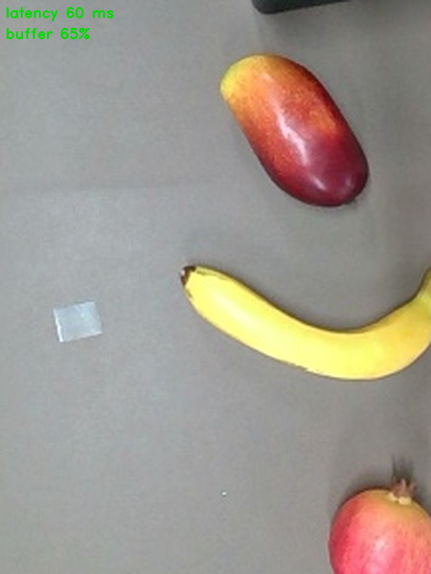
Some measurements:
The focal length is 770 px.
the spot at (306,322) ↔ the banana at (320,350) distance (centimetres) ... 3.5
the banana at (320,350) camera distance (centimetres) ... 53.0
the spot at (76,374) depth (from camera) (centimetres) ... 56.0
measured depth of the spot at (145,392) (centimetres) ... 56.0
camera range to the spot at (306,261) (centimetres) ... 55.8
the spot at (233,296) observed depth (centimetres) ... 53.4
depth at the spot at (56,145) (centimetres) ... 55.5
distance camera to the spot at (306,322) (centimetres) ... 56.0
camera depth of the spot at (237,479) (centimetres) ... 56.3
